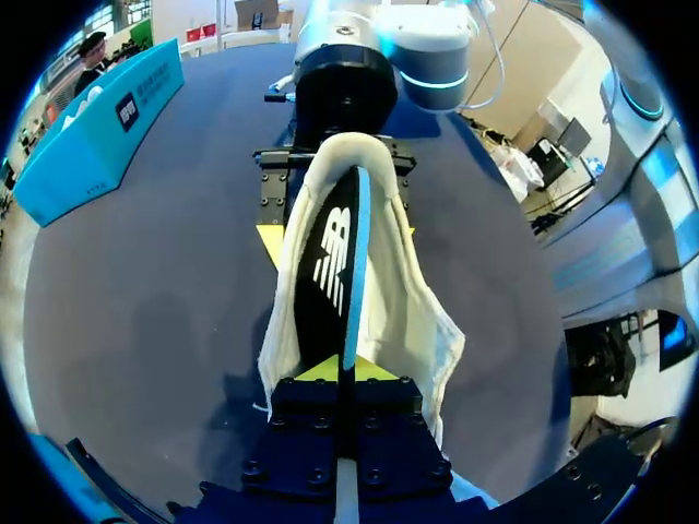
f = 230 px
Depth to the spot at (237, 290), please. Answer in cm.
=> 18.2 cm.
What is the distance between the camera and the spot at (470, 102) in cm?
=> 167.5 cm.
Is the spot at (439, 116) nearer to the camera than the spot at (452, 207), or the other way round?
=> The spot at (452, 207).
For this image, determine the depth of the spot at (537, 319). Answer in cm.
=> 23.3 cm.
I need the depth offset of the spot at (475, 200) relative to the spot at (241, 423), please. Answer in cm.
=> 14.6 cm.
If you measured straight from the spot at (470, 102) to the spot at (475, 200) with a ruler, what would you get in cm?
=> 238.3 cm.
